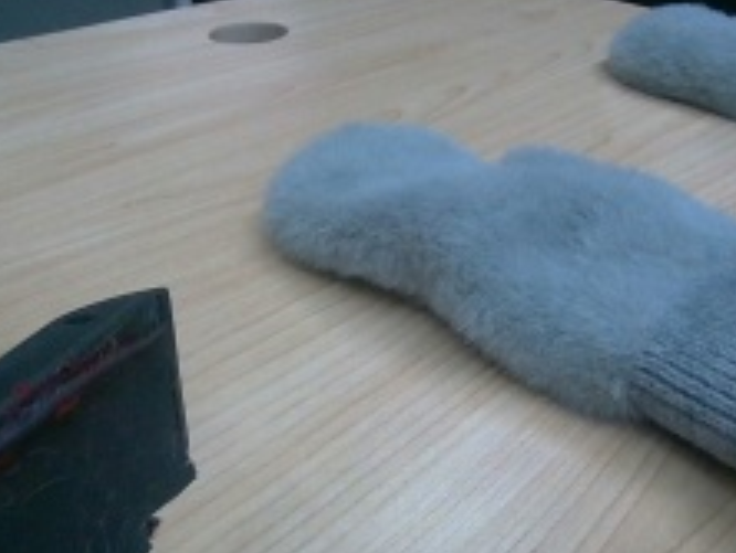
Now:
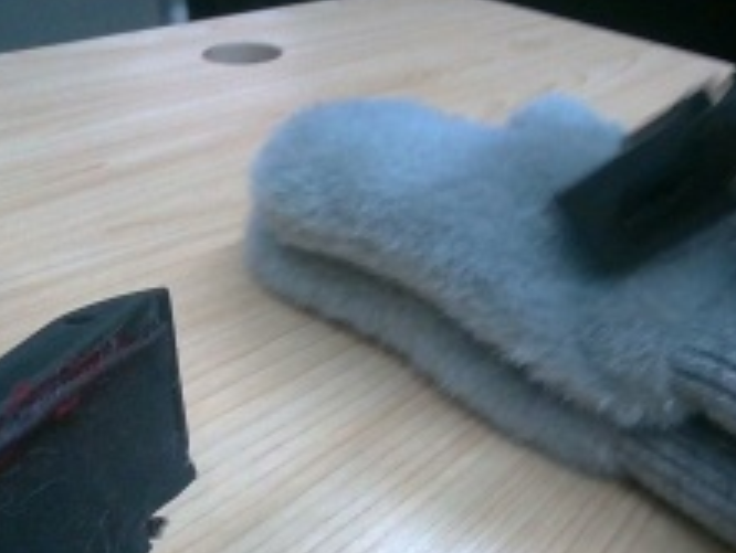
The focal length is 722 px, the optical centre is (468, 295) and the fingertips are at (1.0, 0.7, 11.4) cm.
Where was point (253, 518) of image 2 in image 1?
[274, 472]
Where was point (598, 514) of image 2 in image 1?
[614, 458]
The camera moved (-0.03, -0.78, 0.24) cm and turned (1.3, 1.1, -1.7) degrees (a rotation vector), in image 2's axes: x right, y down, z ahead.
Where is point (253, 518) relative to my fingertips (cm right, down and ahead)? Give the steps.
In image 1: (274, 472)
Lens distortion: small
With the camera's turn undone = (274, 472) rotated by (-1.3, -1.1, 1.7) degrees = (252, 484)
Shift in y = 484 - 518 = -34 px
Pixels from centre = 484 - 295 = 189 px
Depth = (focal length × move down - pixels from centre × move ahead) / shift = (722 × (-0.78) - 189 × 0.24) / (-34) = (-563.16 - 45.36) / (-34) = -608.52 / (-34) = 17.9 cm
Right of the camera = (x - centre x) × depth / focal length = (253 - 468) × 17.9 / 722 = -5.3 cm
Down from the camera = (y - centre y) × depth / focal length = (518 - 295) × 17.9 / 722 = 5.5 cm
From the fingertips = (right, down, depth) - fingertips = (-5.3, 5.5, 17.9) - (1.0, 0.7, 11.4) = (-6.3, 4.8, 6.5) cm
Between the fingers? no
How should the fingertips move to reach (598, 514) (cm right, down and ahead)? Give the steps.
In image 1: (614, 458)
Lens distortion: small
With the camera's turn undone = (614, 458) rotated by (-1.3, -1.1, 1.7) degrees = (595, 479)
Shift in y = 479 - 514 = -35 px
Pixels from centre = 479 - 295 = 184 px
Depth = (focal length × move down - pixels from centre × move ahead) / shift = (722 × (-0.78) - 184 × 0.24) / (-35) = (-563.16 - 44.16) / (-35) = -607.32 / (-35) = 17.4 cm
Right of the camera = (x - centre x) × depth / focal length = (598 - 468) × 17.4 / 722 = 3.1 cm
Down from the camera = (y - centre y) × depth / focal length = (514 - 295) × 17.4 / 722 = 5.3 cm
From the fingertips = (right, down, depth) - fingertips = (3.1, 5.3, 17.4) - (1.0, 0.7, 11.4) = (2.1, 4.6, 6.0) cm
Between the fingers? no
